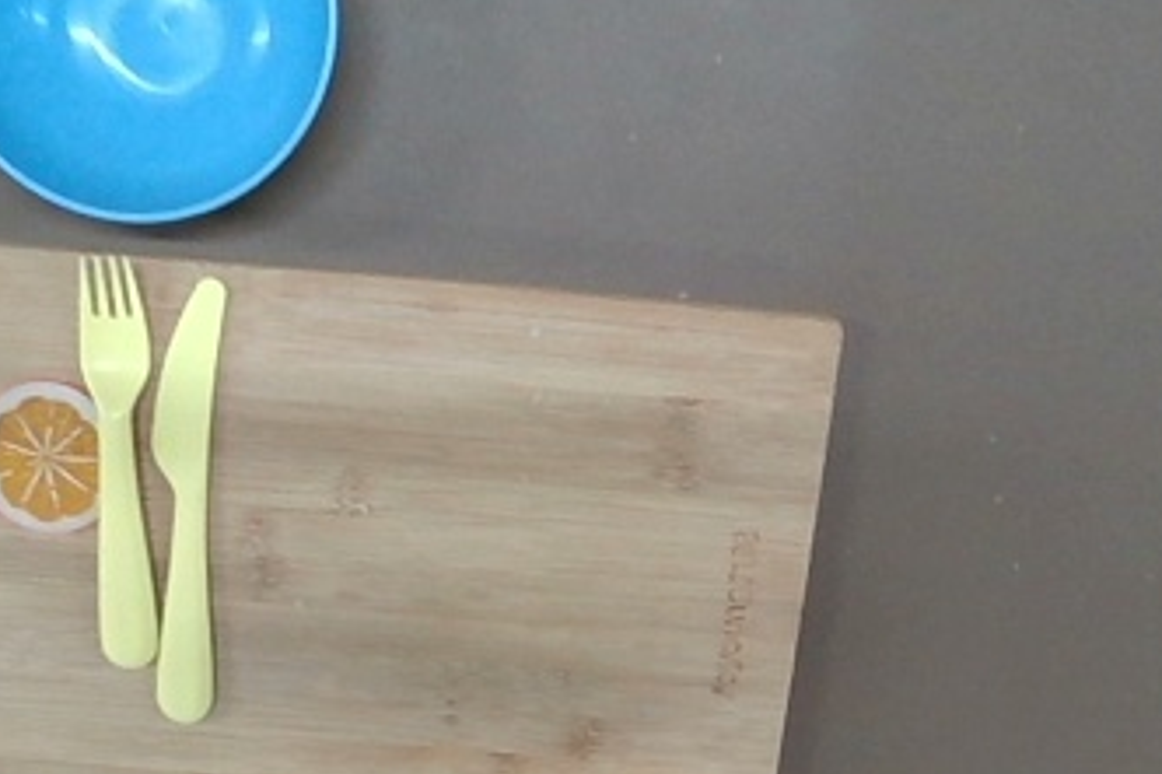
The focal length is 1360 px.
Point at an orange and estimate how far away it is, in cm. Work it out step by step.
Pixel: (33, 439)
Opposite edges: (36, 383), (36, 530)
Size in pixels = 530 - 383 = 147 px
Actual size ≈ 5.6 cm
Depth = focal length * actual size / size in pixels = 1360 * 5.6 / 147 = 51.8 cm
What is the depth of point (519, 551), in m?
0.53
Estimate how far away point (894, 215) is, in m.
0.51
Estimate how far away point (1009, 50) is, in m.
0.50
